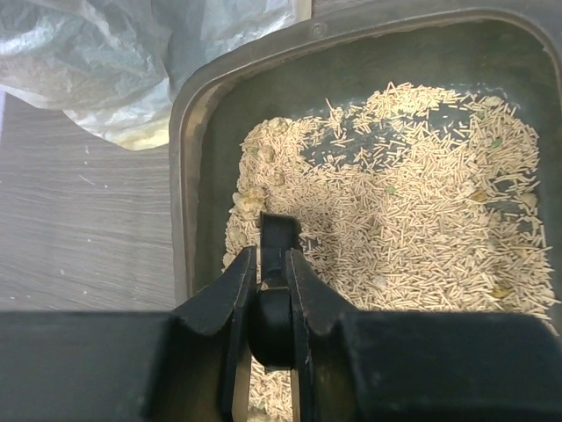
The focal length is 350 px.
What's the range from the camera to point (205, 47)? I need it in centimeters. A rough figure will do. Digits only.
29
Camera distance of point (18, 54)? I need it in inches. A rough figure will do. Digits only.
9
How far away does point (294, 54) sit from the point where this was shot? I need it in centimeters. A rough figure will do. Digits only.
18
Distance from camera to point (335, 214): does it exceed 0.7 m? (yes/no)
No.
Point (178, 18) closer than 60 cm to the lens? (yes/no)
Yes.
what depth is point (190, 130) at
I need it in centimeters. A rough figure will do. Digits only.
24
